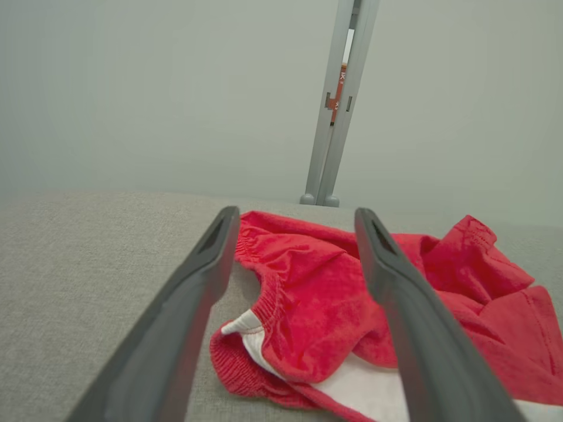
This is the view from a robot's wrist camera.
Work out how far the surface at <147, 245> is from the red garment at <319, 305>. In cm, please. approx 19.2 cm
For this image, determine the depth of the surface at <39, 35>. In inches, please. It's roughly 21.5 in from the lens.
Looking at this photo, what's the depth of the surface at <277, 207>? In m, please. Close to 0.431 m.
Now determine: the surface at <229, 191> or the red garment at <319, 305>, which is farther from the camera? the surface at <229, 191>
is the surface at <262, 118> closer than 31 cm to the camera No.
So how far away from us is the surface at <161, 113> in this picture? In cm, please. 64.4 cm, roughly.
